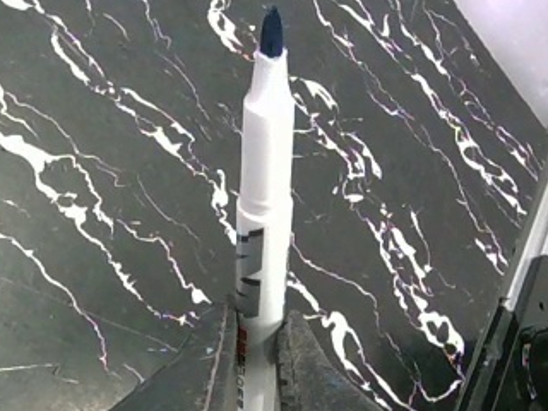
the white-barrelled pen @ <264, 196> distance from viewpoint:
11.6 centimeters
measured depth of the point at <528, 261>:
51.8 centimeters
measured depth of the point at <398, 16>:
51.4 centimeters
